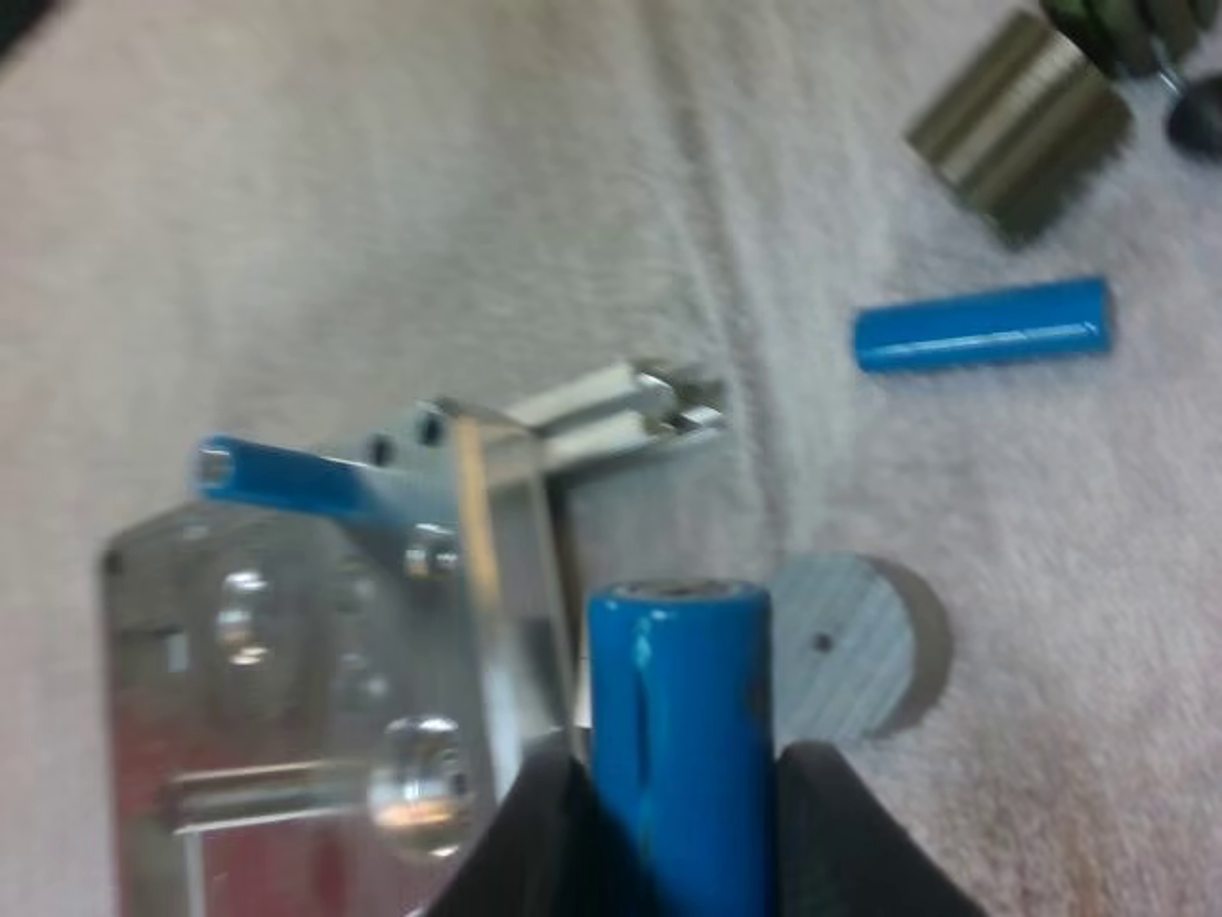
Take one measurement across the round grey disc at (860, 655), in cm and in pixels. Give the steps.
True size ≈ 4.5 cm
Endpoints: (858, 557), (863, 738)
Size in pixels = √((863 - 858)² + (738 - 557)²) = 181 px
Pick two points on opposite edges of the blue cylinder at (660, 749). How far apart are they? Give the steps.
True size ≈ 1.4 cm
Endpoints: (595, 751), (773, 747)
Size in pixels = √((773 - 595)² + (751 - 747)²) = 178 px
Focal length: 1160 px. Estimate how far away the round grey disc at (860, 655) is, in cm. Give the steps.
Distance from the camera = focal length · true size / size in pixels = 1160 · 4.5 / 181 = 28.8 cm
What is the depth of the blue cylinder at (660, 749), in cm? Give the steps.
Distance from the camera = focal length · true size / size in pixels = 1160 · 1.4 / 178 = 9.1 cm
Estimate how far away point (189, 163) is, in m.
0.526
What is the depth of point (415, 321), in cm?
43.6
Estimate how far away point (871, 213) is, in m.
0.336
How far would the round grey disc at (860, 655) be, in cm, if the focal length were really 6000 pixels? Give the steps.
Distance from the camera = focal length · true size / size in pixels = 6000 · 4.5 / 181 = 149.2 cm
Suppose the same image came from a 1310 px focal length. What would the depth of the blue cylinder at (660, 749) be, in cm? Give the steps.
Distance from the camera = focal length · true size / size in pixels = 1310 · 1.4 / 178 = 10.3 cm
